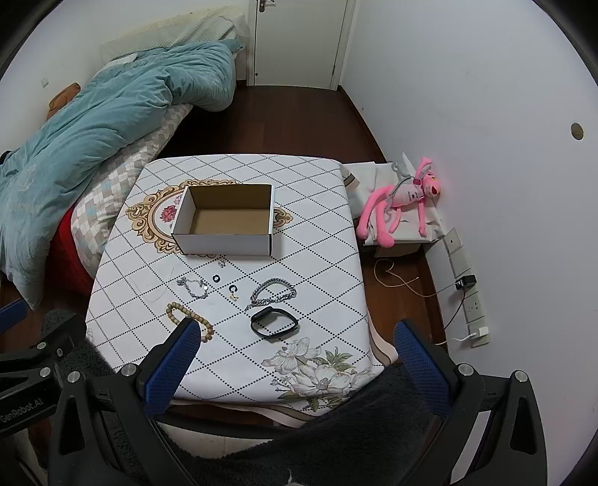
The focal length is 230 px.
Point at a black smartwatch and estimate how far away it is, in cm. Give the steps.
Pixel: (264, 313)
Edges: (266, 307), (281, 337)
Span in the image = sqrt((281 - 266)**2 + (337 - 307)**2) = 34 px
True span ~ 5.5 cm
Depth = focal length * true span / span in the image = 230 * 5.5 / 34 = 37.2 cm
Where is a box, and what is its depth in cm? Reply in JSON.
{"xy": [216, 220], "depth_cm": 45.9}
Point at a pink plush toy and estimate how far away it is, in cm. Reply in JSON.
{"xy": [424, 186], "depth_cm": 77.5}
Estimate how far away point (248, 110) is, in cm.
155.3
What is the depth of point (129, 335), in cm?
32.0
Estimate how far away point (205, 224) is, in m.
0.451
